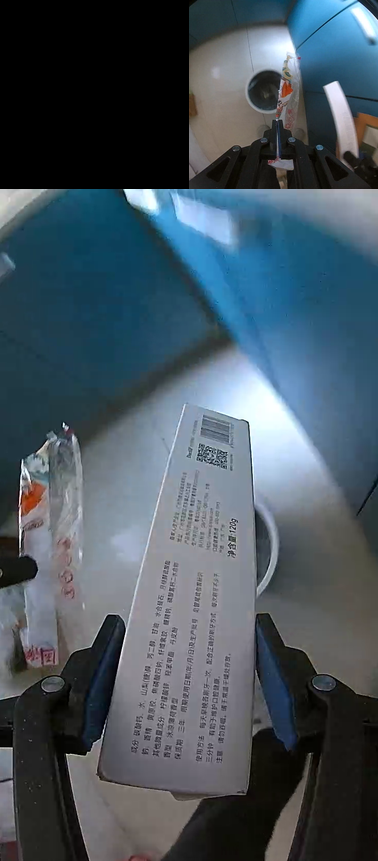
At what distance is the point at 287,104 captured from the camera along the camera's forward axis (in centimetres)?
12.4

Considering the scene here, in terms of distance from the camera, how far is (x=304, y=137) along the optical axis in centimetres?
74.5

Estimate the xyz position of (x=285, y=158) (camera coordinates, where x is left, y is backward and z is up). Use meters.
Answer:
(-0.003, -0.062, -0.055)

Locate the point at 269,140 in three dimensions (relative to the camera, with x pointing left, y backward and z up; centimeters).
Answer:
(1.3, -7.6, -4.4)

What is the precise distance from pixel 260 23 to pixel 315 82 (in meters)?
0.670

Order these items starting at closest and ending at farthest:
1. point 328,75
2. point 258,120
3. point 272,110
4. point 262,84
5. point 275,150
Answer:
point 275,150 < point 328,75 < point 272,110 < point 262,84 < point 258,120

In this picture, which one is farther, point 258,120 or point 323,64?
point 258,120

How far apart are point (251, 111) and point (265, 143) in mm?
620

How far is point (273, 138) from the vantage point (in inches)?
3.12

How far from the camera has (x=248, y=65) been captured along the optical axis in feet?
2.019

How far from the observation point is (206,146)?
0.526 metres

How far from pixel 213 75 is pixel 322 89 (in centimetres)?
78.4

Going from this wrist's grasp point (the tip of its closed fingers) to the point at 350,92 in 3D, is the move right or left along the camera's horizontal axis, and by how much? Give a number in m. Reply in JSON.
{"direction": "right", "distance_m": 0.264}

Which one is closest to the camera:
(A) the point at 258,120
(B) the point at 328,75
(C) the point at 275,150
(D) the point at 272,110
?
(C) the point at 275,150

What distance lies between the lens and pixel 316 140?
23.14 inches

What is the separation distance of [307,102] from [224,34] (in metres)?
0.926

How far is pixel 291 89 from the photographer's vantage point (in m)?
0.125

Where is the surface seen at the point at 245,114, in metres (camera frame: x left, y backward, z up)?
(0.286, -0.629, -0.153)

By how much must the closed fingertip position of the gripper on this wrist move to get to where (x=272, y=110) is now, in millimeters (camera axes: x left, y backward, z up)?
(46, -328, -41)

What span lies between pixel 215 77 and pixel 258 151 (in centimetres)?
74.0

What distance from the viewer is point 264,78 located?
516 mm

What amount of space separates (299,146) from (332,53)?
374 mm

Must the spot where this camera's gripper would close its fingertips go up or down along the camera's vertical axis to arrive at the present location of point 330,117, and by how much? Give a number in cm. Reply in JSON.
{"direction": "down", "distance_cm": 7.3}

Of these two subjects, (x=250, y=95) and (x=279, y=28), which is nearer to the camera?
(x=250, y=95)

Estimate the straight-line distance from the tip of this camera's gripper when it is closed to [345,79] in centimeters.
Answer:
30.9

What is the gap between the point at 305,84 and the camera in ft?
2.082

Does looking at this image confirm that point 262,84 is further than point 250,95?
Yes
